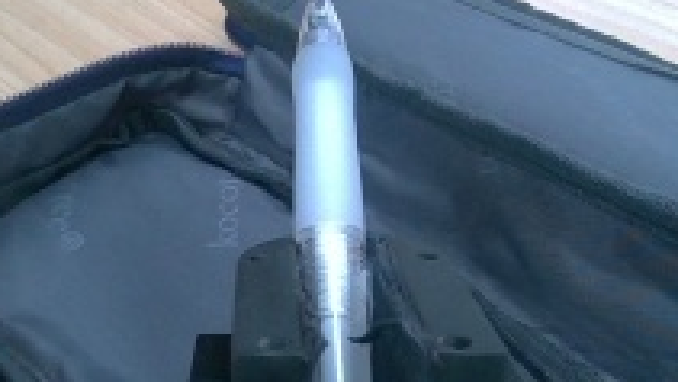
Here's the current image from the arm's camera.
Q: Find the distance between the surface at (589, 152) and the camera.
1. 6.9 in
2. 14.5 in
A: 1
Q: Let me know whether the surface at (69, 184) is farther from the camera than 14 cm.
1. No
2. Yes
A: 2
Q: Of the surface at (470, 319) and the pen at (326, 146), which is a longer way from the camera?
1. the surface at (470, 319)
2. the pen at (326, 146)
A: 2
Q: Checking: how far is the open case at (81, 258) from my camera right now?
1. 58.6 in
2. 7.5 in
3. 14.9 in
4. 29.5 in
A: 2
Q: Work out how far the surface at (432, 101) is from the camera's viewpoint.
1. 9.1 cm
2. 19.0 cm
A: 2
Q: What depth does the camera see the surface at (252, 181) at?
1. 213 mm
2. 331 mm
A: 1
